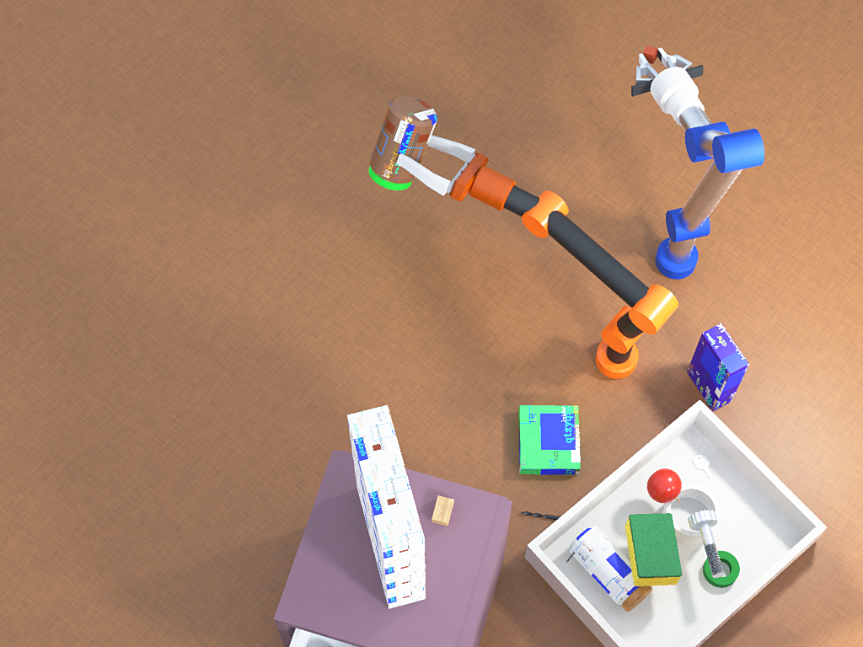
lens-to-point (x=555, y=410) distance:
266 centimetres.
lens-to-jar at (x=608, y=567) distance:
250 centimetres.
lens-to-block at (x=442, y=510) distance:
226 centimetres.
